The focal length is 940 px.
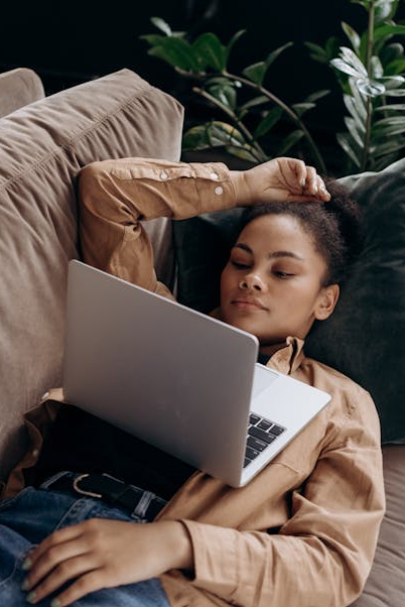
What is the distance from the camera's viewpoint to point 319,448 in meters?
1.36

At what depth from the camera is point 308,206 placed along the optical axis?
157cm

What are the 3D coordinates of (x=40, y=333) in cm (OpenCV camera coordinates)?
(-24, 4, 140)

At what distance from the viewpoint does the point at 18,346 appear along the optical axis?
136cm

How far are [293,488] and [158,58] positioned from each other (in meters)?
2.31

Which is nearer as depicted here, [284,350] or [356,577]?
[356,577]

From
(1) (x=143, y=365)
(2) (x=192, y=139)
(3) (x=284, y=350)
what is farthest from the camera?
(2) (x=192, y=139)

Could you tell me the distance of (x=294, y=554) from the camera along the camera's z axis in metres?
1.20

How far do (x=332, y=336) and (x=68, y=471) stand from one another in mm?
504

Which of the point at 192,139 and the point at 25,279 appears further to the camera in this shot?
the point at 192,139

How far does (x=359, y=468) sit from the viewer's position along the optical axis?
4.30 feet

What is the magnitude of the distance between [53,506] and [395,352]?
0.62 metres

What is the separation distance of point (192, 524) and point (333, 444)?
282mm

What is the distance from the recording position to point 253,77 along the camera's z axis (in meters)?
2.07

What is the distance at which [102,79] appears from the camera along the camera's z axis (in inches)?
67.5

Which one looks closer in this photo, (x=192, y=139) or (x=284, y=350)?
(x=284, y=350)

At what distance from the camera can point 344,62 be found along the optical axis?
184 cm

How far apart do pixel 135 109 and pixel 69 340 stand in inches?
21.7

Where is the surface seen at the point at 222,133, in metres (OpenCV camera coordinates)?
(0.05, -0.39, 2.16)

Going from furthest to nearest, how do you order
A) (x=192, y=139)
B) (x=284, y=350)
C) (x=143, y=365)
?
(x=192, y=139)
(x=284, y=350)
(x=143, y=365)

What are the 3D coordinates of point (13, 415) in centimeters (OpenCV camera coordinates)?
(-28, 16, 138)

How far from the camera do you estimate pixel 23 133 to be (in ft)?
4.89

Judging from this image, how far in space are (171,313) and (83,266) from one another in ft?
0.48
